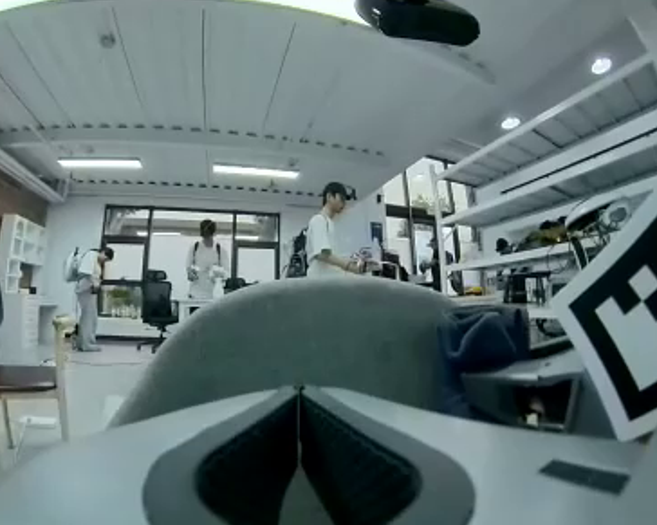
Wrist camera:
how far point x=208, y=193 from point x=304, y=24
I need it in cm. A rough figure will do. approximately 377 centimeters
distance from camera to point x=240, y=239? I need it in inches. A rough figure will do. approximately 199 inches
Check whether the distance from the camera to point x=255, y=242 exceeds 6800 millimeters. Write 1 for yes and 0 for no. 0
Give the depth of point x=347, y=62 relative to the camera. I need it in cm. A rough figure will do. approximately 222 centimeters
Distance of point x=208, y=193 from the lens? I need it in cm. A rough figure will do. approximately 479 centimeters
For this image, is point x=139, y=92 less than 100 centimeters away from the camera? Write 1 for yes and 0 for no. 0
